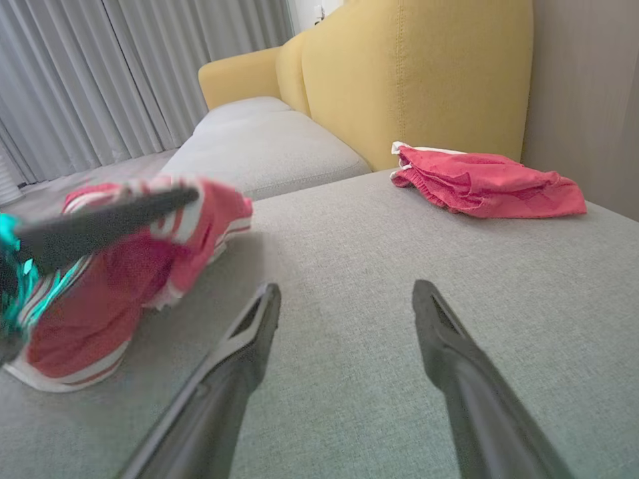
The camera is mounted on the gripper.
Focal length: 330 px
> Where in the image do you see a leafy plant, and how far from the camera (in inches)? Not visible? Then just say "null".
null
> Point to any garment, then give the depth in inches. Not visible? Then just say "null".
(108, 300), 8.9 inches
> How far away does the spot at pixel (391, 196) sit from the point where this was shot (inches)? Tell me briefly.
16.6 inches or so.
